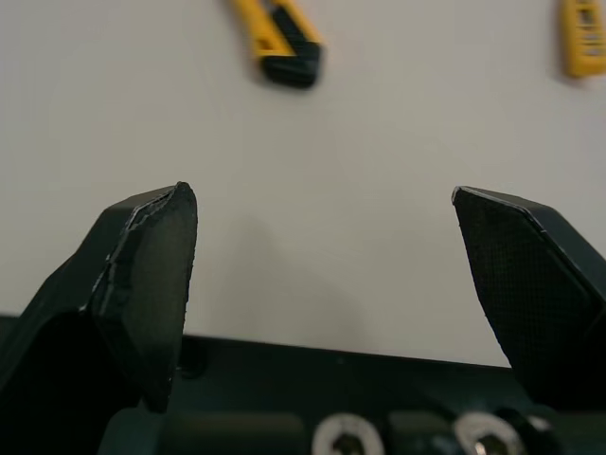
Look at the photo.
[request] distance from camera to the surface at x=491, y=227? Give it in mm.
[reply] Approximately 79 mm.
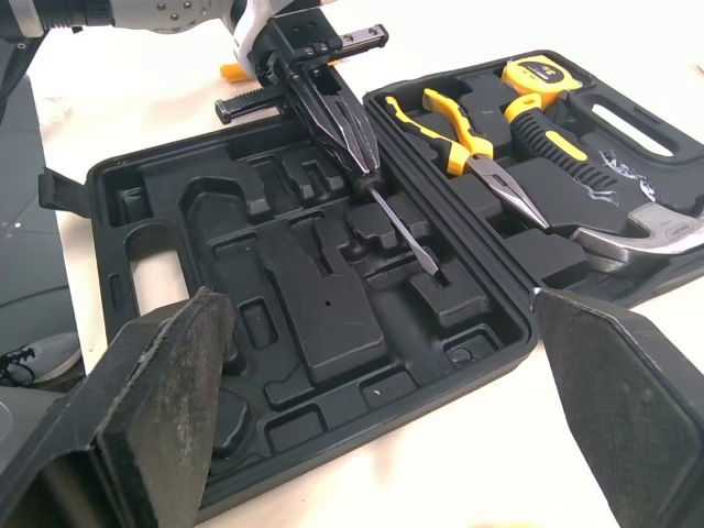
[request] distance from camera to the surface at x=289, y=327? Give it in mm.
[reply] Approximately 228 mm.
